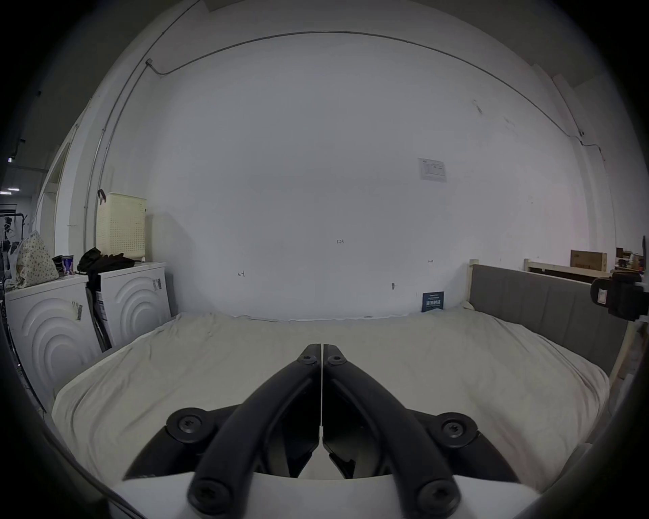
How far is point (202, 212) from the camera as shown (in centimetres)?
116.1

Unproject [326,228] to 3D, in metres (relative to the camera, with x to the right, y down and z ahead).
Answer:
(0.011, -0.195, 1.166)

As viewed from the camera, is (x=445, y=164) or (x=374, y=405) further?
(x=445, y=164)

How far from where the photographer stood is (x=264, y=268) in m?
1.19

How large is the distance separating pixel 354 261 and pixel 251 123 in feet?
4.02

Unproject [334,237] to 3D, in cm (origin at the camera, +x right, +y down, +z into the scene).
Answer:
(6.1, -14.2, 117.0)

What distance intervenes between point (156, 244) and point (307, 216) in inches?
50.23

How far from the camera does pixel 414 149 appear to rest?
44.10 inches

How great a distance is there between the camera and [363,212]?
1158mm

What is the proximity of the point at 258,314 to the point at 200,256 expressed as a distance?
591 mm

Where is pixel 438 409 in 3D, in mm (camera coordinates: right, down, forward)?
(310, 407, 362)

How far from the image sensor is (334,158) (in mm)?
1129

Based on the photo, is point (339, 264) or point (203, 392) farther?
point (339, 264)

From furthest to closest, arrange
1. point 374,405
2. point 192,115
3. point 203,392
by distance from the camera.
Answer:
point 192,115 > point 203,392 > point 374,405

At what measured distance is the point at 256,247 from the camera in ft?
3.86

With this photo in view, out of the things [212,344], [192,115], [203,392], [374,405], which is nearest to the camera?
[374,405]

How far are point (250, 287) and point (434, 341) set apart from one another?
43.24 inches

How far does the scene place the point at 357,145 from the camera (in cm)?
112.1

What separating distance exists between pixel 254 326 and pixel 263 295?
268mm

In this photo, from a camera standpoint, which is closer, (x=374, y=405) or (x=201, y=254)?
(x=374, y=405)

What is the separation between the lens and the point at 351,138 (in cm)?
111.5

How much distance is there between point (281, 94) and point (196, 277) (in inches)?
59.11

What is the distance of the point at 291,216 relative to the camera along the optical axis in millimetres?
1160
